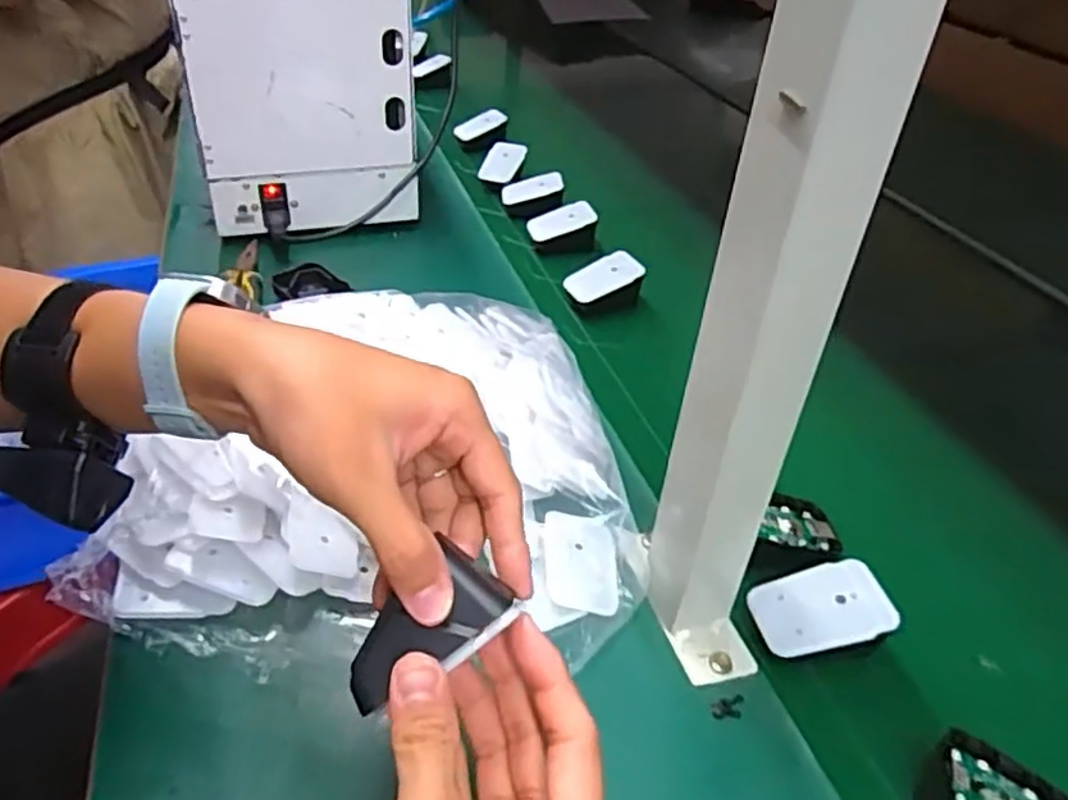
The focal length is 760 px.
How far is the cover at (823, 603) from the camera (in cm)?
42.1
